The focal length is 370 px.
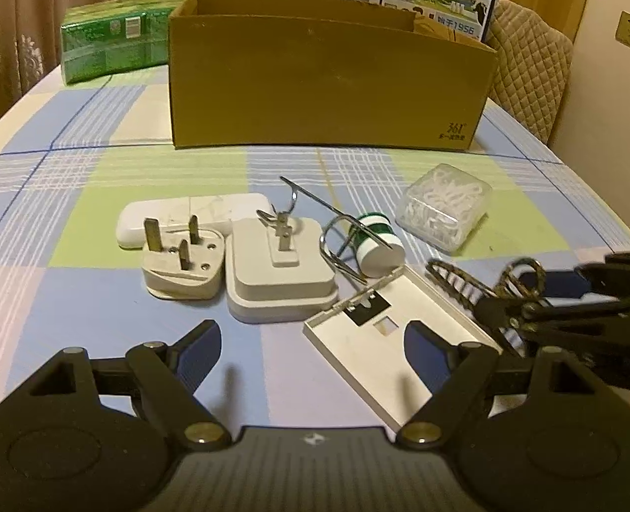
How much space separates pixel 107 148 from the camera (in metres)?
0.322

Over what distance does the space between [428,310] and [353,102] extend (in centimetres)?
21.5

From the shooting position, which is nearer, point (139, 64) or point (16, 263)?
point (16, 263)

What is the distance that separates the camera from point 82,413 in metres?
0.058

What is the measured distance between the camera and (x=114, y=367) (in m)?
0.085

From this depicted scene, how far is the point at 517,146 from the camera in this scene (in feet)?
1.510

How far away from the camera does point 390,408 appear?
0.581 feet

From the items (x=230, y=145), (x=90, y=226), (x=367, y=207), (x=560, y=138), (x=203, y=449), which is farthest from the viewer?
(x=560, y=138)

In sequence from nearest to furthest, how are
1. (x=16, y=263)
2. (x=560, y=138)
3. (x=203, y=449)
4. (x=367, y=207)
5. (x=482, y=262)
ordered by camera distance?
(x=203, y=449), (x=16, y=263), (x=482, y=262), (x=367, y=207), (x=560, y=138)

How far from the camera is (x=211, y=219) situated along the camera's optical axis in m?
0.242

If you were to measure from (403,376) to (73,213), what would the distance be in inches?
10.48

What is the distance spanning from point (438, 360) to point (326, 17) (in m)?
0.495

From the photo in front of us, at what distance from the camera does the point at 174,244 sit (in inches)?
8.44

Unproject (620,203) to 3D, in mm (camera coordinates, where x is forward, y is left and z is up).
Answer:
(726, -806, 126)

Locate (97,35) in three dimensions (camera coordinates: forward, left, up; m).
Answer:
(0.398, 0.316, 0.315)

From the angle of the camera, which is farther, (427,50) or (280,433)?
(427,50)

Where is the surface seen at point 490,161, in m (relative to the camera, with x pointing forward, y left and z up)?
(0.407, -0.214, 0.113)

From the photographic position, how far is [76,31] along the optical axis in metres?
0.374

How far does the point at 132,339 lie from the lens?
18.5 cm

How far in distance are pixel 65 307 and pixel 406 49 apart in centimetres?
34.7

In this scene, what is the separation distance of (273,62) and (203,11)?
223mm

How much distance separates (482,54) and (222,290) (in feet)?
1.112

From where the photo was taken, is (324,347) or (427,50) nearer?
(324,347)
